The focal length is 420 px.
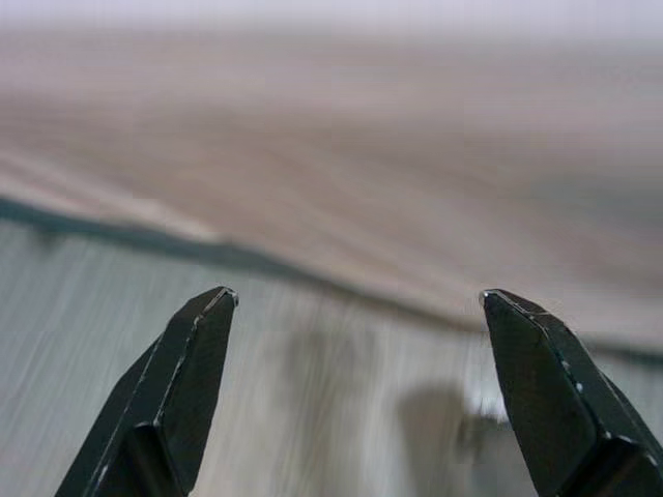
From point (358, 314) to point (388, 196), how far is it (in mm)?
361

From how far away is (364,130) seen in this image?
0.14 meters

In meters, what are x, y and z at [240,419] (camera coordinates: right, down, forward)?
(-0.111, 0.209, 0.497)

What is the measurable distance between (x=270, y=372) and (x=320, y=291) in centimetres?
11.7

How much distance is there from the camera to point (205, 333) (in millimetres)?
87

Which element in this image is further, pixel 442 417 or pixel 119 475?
pixel 442 417

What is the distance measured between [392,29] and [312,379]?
17.45 inches

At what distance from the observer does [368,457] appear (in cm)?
45.5

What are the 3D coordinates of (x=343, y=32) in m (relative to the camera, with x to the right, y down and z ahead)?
(0.003, -0.064, 0.125)

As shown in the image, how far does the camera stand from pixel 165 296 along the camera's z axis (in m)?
0.58

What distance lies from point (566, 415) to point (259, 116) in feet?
0.43

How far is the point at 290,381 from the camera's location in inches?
19.85

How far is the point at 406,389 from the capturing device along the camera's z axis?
0.47 metres

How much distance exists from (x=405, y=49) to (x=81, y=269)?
2.170 ft

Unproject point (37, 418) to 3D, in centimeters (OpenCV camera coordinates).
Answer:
(-38.9, 22.9, 54.6)

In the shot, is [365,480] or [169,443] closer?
[169,443]

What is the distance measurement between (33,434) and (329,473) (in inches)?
15.49

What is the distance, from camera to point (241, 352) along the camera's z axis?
529 millimetres

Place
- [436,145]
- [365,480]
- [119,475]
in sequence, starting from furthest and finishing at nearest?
1. [365,480]
2. [436,145]
3. [119,475]

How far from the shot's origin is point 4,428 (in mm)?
551

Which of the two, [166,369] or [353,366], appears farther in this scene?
[353,366]

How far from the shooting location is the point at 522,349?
0.09m

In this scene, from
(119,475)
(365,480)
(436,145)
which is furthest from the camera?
(365,480)
